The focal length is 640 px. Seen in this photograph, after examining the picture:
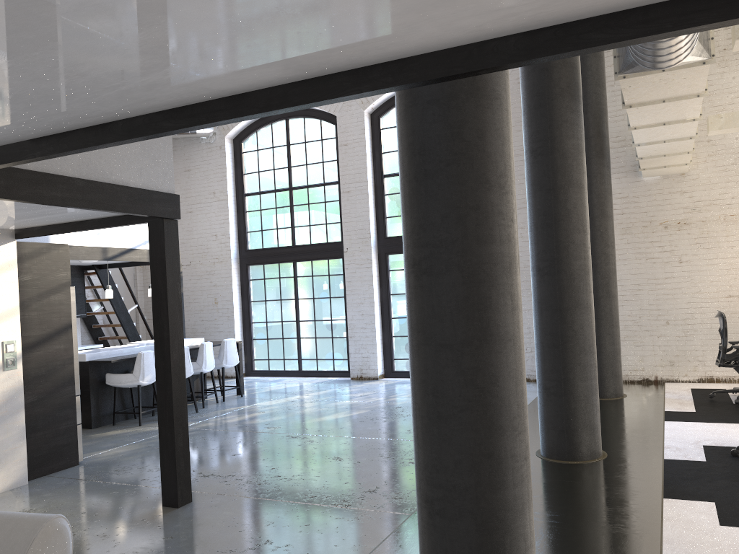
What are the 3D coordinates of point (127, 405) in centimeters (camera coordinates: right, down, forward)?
(-328, 160, 866)

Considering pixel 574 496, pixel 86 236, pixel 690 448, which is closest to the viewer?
pixel 574 496

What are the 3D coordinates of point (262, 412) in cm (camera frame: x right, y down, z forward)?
(-144, 170, 862)

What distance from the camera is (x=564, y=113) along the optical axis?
5519 millimetres

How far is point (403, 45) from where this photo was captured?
1.90 metres

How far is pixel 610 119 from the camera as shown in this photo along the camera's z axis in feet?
31.3

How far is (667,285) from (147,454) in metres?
7.33

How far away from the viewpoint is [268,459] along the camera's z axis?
6125 mm

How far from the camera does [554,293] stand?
218 inches

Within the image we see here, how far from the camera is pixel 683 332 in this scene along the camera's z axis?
30.1 feet

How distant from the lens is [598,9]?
172 cm

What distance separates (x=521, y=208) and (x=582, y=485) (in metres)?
6.00

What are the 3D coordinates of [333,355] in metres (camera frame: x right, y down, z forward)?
(-0.67, 1.28, 11.95)

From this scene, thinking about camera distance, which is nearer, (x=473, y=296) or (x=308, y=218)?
(x=473, y=296)

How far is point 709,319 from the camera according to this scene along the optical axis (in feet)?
29.7

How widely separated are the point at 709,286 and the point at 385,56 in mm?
8536

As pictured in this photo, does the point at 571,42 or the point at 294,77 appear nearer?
the point at 571,42

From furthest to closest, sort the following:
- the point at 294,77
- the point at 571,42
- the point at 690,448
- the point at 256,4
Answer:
the point at 690,448 > the point at 294,77 > the point at 571,42 > the point at 256,4

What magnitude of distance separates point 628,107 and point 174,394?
437cm

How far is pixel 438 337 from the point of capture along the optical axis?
2.75 metres

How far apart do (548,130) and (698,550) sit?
345 cm

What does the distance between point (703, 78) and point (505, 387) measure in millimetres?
3417

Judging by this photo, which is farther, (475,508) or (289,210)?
(289,210)
